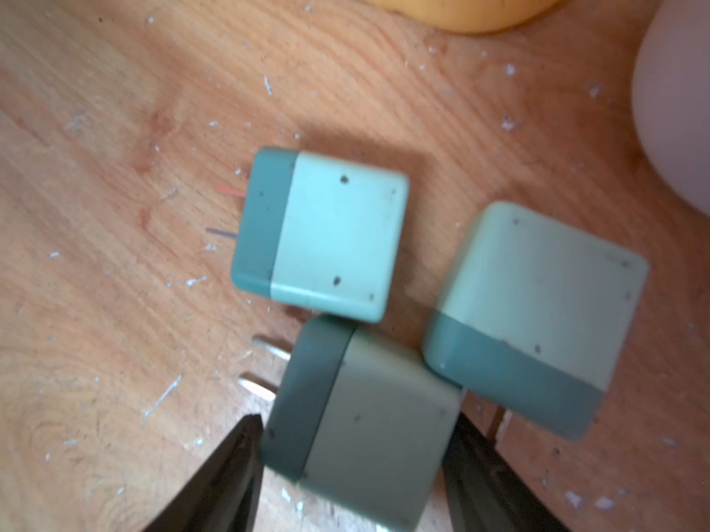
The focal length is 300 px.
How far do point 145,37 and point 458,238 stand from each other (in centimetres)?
14.9

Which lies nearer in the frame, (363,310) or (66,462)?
(363,310)

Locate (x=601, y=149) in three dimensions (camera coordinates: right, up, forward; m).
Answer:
(0.080, 0.036, 0.097)

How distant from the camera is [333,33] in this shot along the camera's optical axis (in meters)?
0.111

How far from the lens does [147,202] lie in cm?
12.0

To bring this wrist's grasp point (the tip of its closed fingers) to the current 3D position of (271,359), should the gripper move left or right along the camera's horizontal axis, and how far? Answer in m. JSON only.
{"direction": "left", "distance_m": 0.030}

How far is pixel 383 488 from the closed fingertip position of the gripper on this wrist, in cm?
1.9

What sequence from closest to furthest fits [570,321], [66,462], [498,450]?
[570,321]
[498,450]
[66,462]

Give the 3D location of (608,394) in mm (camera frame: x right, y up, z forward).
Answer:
(79, -37, 95)

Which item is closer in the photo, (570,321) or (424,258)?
(570,321)

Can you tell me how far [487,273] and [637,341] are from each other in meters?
0.059

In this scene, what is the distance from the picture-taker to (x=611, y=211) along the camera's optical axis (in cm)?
9.6

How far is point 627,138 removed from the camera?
0.096 m

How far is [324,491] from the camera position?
0.082 m

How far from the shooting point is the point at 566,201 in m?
0.098

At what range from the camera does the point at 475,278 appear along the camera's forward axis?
0.257 feet

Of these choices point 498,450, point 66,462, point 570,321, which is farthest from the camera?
point 66,462

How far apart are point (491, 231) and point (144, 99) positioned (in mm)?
142

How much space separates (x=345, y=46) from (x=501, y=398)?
12.0cm

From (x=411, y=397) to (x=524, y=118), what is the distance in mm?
92

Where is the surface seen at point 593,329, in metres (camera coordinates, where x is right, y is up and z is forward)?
(0.059, -0.014, 0.074)

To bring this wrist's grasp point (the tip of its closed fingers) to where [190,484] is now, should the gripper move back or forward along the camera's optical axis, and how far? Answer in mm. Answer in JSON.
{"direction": "back", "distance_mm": 28}

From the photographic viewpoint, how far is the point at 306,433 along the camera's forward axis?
0.271ft

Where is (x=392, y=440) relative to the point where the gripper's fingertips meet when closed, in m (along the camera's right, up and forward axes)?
(0.011, 0.005, -0.016)

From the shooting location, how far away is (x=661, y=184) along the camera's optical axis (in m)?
0.095

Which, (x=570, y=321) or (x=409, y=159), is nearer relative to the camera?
(x=570, y=321)

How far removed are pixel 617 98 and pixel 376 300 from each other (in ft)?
0.331
